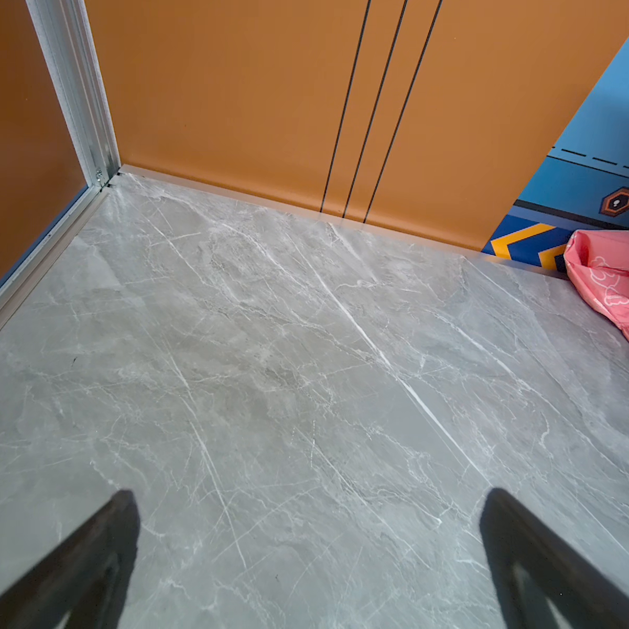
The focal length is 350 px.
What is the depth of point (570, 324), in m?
0.496
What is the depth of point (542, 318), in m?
0.494
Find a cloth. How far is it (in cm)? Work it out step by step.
Pixel: (614, 260)
Edge pixels: (614, 231), (619, 327)
Span in pixels = sqrt((619 - 614)**2 + (327 - 231)**2) = 96 px
Real span ~ 12.7 cm
Distance from the camera = focal length * real span / span in pixels = 350 * 12.7 / 96 = 46.3 cm
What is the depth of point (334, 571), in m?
0.276
